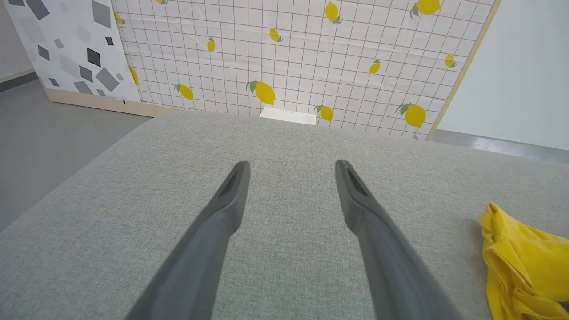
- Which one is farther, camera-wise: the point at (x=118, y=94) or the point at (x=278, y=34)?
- Farther: the point at (x=118, y=94)
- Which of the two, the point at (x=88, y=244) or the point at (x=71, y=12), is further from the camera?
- I think the point at (x=71, y=12).
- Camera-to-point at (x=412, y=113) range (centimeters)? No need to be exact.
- 82 centimeters.
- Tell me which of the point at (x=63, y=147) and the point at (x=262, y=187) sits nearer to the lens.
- It looks like the point at (x=262, y=187) is nearer.
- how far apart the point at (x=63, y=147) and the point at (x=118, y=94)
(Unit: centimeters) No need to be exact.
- Approximately 31 centimeters.
